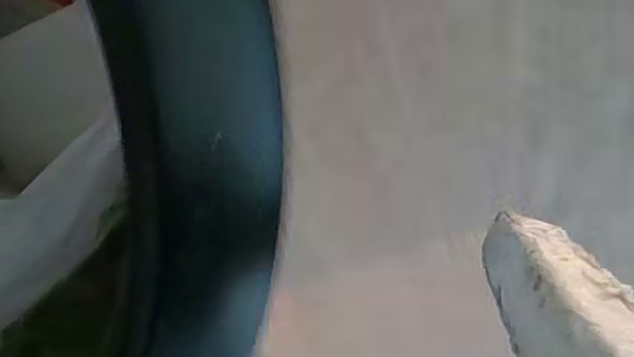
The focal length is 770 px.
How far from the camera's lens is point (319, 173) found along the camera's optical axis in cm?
46.9

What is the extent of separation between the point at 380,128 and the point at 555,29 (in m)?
0.11

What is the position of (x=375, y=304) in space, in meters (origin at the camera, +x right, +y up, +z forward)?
(0.036, -0.082, 0.507)

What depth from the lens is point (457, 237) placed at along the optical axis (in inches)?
19.75

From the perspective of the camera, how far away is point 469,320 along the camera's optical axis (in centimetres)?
52.3

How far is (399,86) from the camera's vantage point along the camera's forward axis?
468 millimetres

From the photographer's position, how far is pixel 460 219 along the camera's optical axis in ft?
1.63

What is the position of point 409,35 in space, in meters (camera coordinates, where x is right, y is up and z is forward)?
(0.047, 0.078, 0.463)

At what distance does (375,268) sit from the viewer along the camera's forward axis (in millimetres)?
499

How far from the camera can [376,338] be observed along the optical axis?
516 millimetres

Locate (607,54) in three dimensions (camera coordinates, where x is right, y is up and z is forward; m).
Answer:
(0.156, 0.066, 0.487)

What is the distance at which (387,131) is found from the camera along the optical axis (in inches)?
18.62

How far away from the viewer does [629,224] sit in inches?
20.51
